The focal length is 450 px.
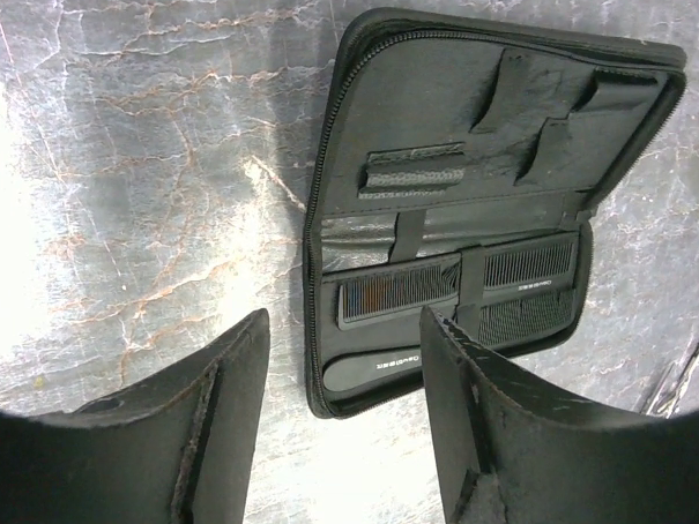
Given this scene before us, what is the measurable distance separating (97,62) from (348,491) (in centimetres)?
28.9

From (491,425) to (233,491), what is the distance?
0.205 ft

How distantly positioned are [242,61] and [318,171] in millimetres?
54

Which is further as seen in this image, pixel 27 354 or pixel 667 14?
pixel 667 14

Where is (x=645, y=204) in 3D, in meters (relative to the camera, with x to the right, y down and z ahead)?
(0.239, -0.046, 0.362)

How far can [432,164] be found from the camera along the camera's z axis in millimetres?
223

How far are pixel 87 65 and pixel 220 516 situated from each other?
0.156 meters

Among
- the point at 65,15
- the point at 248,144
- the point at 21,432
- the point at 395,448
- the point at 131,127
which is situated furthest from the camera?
the point at 395,448

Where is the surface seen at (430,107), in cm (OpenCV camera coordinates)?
(3.6, -6.9, 20.2)

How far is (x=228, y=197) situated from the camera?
202 mm

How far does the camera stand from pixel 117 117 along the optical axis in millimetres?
171

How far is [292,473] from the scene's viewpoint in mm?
280

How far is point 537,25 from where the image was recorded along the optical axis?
24.9 centimetres

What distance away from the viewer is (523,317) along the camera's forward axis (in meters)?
0.313

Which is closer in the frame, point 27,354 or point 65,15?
point 65,15

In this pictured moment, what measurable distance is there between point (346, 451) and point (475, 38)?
0.250 meters

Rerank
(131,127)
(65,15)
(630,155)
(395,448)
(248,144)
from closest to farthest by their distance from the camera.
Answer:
(65,15), (131,127), (248,144), (630,155), (395,448)

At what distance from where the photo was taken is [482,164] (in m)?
0.241

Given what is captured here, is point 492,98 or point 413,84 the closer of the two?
point 413,84

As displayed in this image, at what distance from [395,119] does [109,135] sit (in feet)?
0.381

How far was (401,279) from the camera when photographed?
0.833 feet

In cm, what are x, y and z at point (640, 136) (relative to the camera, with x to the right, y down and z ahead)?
(18.0, -7.8, 27.7)

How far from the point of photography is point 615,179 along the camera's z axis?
11.68 inches
